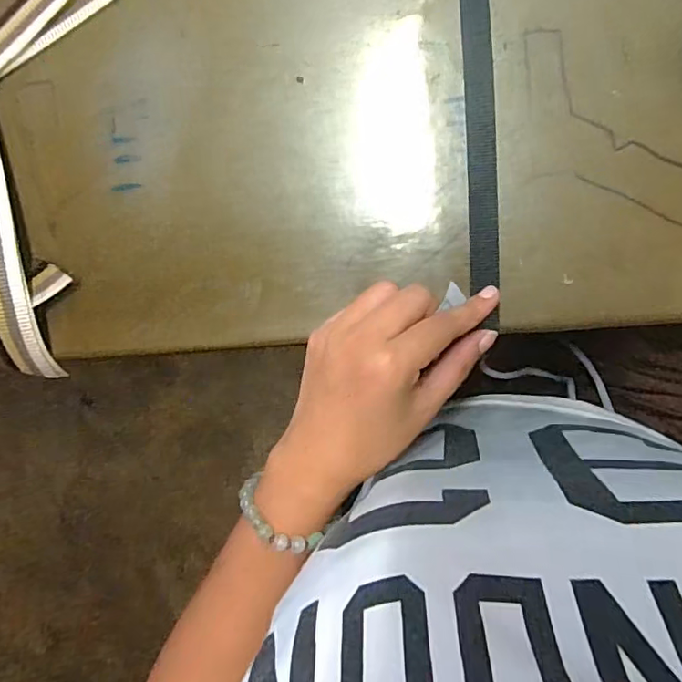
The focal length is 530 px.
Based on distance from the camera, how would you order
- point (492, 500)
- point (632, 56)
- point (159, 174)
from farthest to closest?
point (159, 174)
point (632, 56)
point (492, 500)

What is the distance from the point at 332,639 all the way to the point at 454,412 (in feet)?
0.670

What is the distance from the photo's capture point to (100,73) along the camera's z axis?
0.312 metres

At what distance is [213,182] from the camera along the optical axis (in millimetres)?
312

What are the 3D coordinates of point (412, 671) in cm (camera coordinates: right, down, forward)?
(2.3, 10.5, 18.8)

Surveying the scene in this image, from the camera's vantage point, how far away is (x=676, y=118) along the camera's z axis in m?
0.274

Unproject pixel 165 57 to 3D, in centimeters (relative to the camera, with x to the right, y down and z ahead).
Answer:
(-10.8, -17.5, 30.3)

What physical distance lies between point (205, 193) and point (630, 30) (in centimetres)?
25.9

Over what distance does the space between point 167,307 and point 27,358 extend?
0.092m

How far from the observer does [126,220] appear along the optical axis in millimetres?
324

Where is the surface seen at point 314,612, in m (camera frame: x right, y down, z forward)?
(-0.010, 0.101, 0.219)

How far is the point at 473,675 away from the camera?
0.599 feet

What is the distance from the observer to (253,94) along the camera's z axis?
0.297m

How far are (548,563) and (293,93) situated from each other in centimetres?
26.6

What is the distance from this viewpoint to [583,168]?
283 mm

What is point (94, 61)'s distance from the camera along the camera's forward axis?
12.28 inches

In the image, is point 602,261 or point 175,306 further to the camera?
point 175,306

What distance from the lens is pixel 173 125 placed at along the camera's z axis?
0.309 meters

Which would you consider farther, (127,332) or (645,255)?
(127,332)

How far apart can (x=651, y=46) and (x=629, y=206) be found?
8.8 centimetres

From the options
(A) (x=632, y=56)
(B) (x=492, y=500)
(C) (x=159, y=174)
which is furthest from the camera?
(C) (x=159, y=174)

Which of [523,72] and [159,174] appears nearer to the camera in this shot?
[523,72]

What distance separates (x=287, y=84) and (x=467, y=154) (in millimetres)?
113
